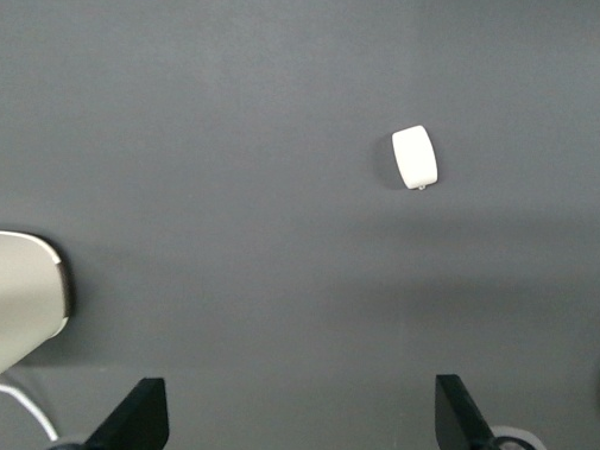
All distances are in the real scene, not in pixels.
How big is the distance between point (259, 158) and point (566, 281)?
37.7 cm

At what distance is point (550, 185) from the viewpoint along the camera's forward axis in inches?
19.09

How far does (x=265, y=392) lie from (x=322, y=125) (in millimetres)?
337

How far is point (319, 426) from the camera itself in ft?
1.926

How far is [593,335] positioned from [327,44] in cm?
45.4

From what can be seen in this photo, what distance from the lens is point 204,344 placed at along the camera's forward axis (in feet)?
1.888

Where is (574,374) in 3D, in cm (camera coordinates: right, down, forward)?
(33.5, 18.3, 53.4)

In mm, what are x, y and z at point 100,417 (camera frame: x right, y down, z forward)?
(-262, 254, 617)

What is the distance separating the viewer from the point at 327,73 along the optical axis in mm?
484

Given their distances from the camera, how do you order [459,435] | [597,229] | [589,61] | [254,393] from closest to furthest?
[459,435] < [589,61] < [597,229] < [254,393]

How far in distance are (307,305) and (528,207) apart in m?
0.276

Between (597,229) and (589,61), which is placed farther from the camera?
(597,229)

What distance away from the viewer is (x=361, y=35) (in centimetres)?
47.1

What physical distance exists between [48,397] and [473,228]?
0.580m

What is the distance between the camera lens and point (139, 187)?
53.5 cm

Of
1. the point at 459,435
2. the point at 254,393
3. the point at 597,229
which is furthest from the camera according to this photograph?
the point at 254,393

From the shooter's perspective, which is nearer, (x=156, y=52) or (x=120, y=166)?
(x=156, y=52)

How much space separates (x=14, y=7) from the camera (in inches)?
19.79

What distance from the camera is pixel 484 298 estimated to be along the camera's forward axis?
20.60 inches

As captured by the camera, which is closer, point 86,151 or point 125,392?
point 86,151

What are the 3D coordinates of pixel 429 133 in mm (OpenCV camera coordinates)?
(139, -98, 487)

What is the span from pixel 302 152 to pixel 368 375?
284 millimetres

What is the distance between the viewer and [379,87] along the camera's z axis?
0.482 meters
